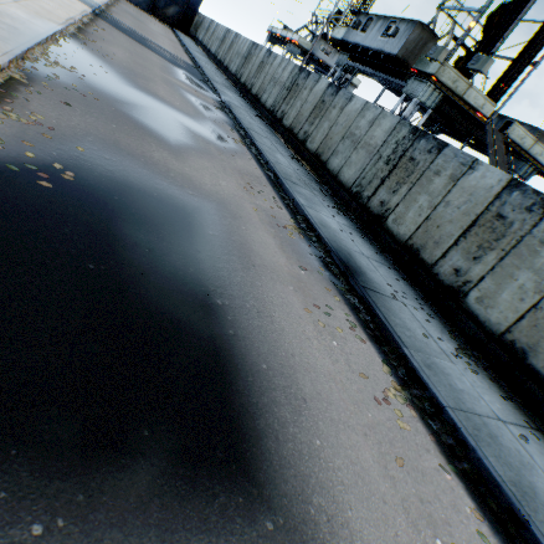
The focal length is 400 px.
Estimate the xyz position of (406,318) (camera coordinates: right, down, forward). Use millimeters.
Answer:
(2717, 922, 8474)

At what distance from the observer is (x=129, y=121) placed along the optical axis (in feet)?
30.5

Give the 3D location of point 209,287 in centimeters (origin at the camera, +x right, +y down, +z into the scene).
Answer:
(-88, 20, 544)

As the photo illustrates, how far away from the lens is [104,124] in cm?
812

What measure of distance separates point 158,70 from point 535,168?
906 inches

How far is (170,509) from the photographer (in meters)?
2.86

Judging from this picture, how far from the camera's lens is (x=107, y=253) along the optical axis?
4696 mm

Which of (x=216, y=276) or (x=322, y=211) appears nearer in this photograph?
(x=216, y=276)

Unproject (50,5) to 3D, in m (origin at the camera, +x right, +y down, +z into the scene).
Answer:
(-8.93, -10.73, 14.66)

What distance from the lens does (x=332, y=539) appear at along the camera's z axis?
350 cm

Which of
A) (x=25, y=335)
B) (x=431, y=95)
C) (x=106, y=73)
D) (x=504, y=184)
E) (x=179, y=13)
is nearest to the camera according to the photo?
(x=25, y=335)

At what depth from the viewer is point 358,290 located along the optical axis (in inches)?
330

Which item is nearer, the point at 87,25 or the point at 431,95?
the point at 87,25

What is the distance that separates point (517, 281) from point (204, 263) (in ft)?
22.7

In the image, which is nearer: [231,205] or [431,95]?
[231,205]

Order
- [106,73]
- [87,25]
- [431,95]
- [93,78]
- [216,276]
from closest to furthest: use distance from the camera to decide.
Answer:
[216,276]
[93,78]
[106,73]
[87,25]
[431,95]

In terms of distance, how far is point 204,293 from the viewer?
5250 mm

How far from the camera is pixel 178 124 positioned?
38.1ft

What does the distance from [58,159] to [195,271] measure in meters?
2.82

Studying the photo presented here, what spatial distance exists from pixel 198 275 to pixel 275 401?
6.75 ft

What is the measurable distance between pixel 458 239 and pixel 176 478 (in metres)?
9.37

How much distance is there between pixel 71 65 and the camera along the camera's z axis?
10.3 meters

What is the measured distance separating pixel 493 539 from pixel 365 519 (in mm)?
1912
